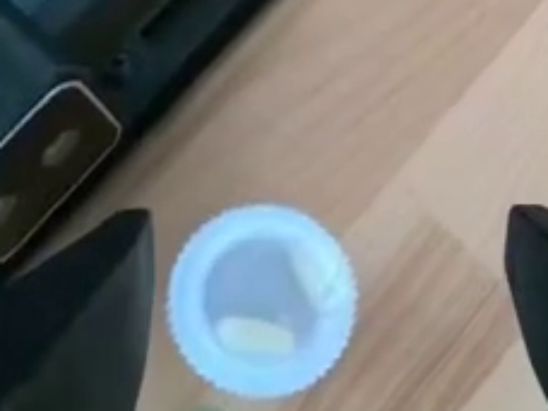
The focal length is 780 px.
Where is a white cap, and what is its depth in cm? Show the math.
Location: (263, 284)
Endpoints: (263, 205), (263, 397)
Size in pixels = 397 - 205 = 192 px
Real size ≈ 3.1 cm
Depth = focal length × real size / size in pixels = 780 × 3.1 / 192 = 12.6 cm
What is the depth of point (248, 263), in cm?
12.8
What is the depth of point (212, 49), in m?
0.20
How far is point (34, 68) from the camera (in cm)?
14.2
